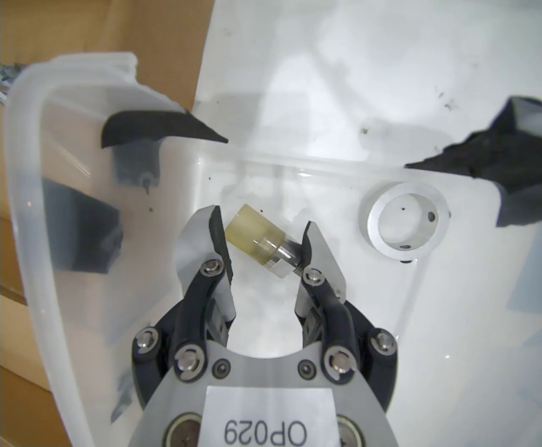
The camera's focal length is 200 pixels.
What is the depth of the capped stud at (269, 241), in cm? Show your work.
Physical size: about 2.4 cm
Opposite edges: (256, 260), (279, 228)
Apparent size = sqrt((279 - 256)^2 + (260 - 228)^2) = 39 px
Distance from the camera = focal length * physical size / apparent size = 200 * 2.4 / 39 = 12.3 cm
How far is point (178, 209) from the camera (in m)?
0.141
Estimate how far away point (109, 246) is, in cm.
9.0
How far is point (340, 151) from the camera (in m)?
0.133
